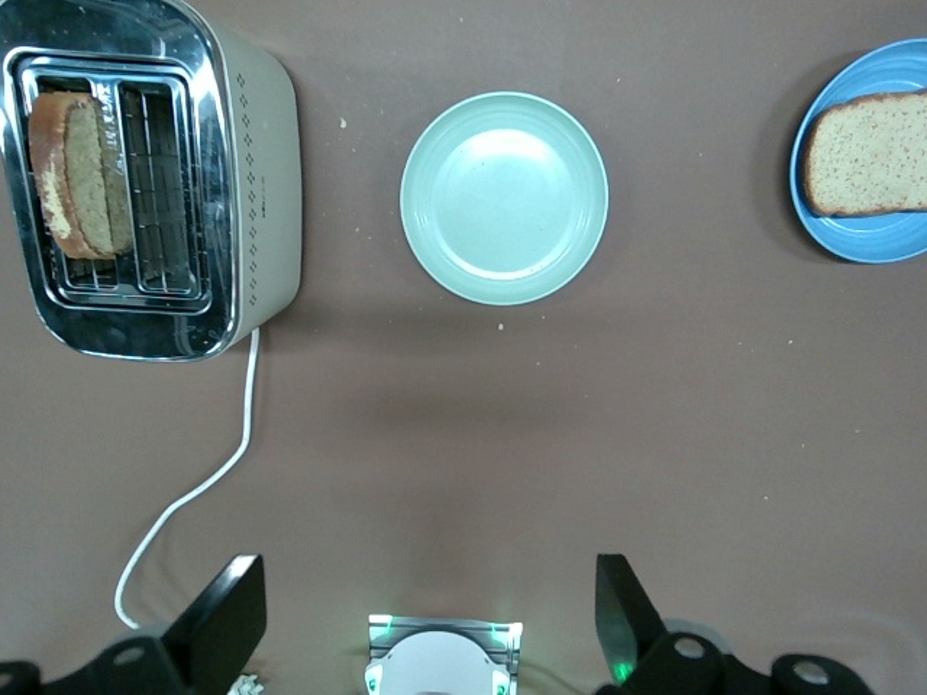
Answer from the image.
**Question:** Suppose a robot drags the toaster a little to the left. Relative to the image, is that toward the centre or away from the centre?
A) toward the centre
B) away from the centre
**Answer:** B

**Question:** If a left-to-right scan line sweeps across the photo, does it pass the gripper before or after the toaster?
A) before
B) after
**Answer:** B

